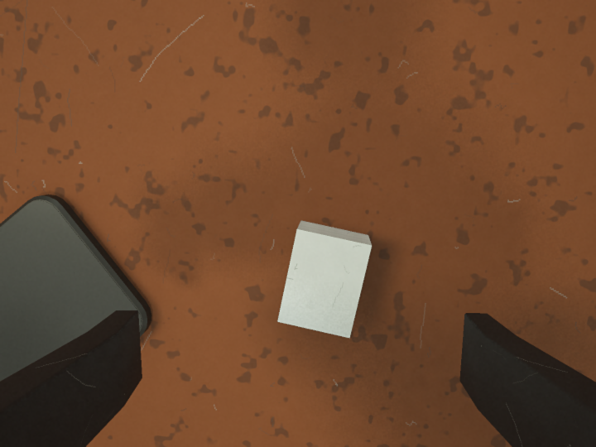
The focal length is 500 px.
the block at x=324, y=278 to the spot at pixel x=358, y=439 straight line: 8.3 cm
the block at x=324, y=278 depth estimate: 18.7 cm
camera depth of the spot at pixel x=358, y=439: 21.9 cm
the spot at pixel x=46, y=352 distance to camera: 21.5 cm
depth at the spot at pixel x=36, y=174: 21.1 cm
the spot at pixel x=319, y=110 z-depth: 19.8 cm
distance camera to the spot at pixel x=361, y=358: 21.3 cm
